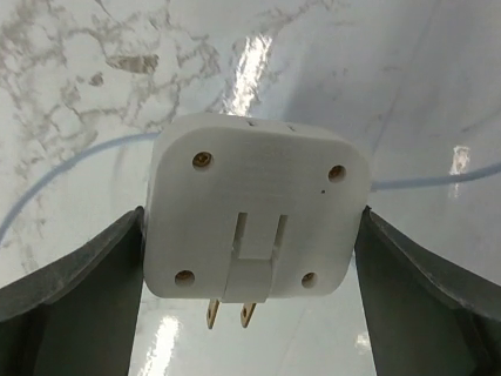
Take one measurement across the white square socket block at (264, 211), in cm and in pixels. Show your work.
Physical size ~ 6.3 cm
Opposite edges: (148, 201), (359, 220)
Apparent size = sqrt((359 - 148)**2 + (220 - 201)**2) = 212 px
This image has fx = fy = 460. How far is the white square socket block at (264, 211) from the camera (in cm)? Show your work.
Depth = focal length * physical size / apparent size = 460 * 6.3 / 212 = 13.7 cm
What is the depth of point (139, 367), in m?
0.247
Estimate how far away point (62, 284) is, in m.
0.088
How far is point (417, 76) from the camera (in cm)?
17.5
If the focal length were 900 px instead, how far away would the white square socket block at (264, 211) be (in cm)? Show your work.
Depth = focal length * physical size / apparent size = 900 * 6.3 / 212 = 26.7 cm
